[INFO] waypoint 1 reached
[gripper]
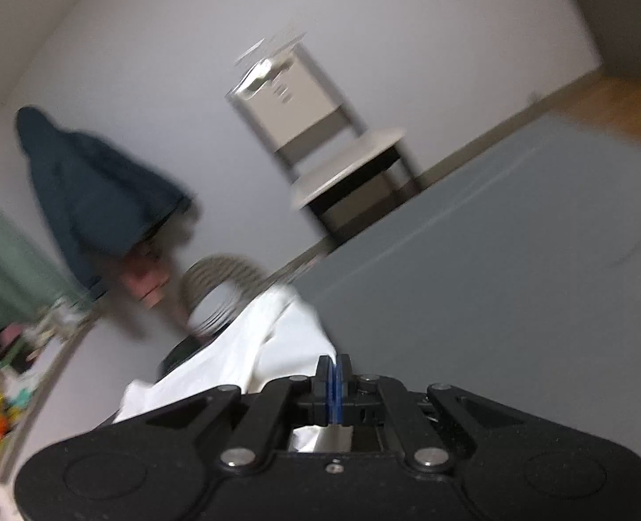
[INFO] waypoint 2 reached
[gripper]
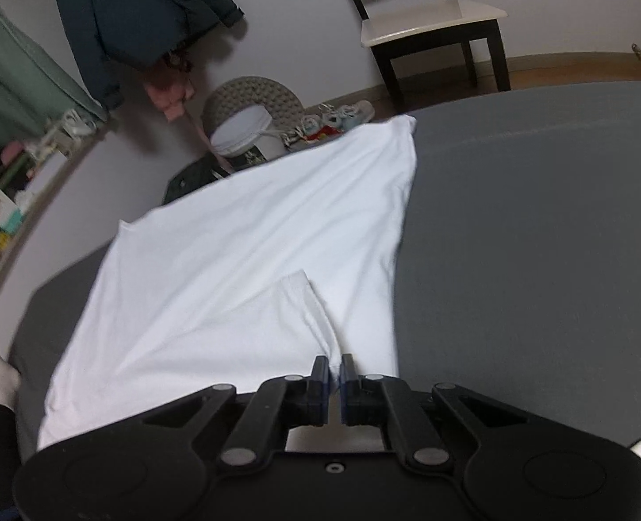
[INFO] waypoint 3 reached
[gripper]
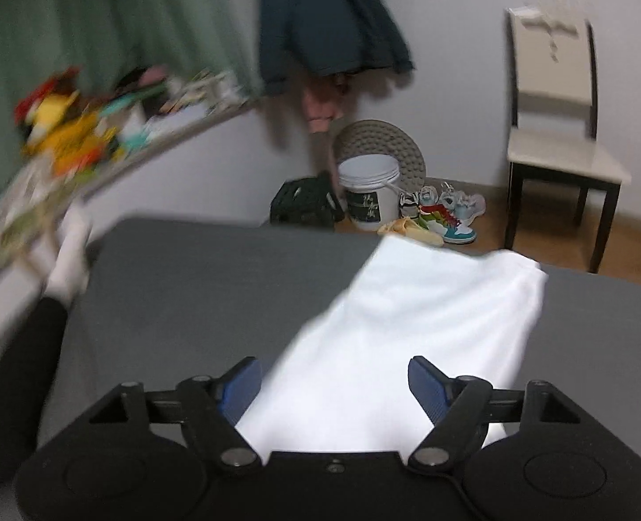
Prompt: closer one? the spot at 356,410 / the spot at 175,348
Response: The spot at 356,410.

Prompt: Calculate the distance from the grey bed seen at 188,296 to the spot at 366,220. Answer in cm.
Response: 94.4 centimetres.

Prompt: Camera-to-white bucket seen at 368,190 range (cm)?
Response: 122.0 centimetres.

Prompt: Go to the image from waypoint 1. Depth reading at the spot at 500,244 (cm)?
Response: 28.4 centimetres.

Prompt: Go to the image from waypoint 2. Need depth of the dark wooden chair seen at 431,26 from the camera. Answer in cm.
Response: 64.6 centimetres.

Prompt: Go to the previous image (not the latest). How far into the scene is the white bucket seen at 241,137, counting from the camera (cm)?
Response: 108.7 centimetres.

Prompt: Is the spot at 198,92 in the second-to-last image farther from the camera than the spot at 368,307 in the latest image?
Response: Yes.

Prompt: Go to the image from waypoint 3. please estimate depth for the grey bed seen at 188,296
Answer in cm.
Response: 47.6 centimetres.

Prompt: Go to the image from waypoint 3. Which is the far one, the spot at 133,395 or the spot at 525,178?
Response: The spot at 525,178.

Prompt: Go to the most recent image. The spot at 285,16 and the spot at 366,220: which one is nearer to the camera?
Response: The spot at 285,16.

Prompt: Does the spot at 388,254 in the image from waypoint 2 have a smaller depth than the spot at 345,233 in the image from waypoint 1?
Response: Yes.

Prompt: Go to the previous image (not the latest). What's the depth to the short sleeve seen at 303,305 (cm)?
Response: 18.0 centimetres.

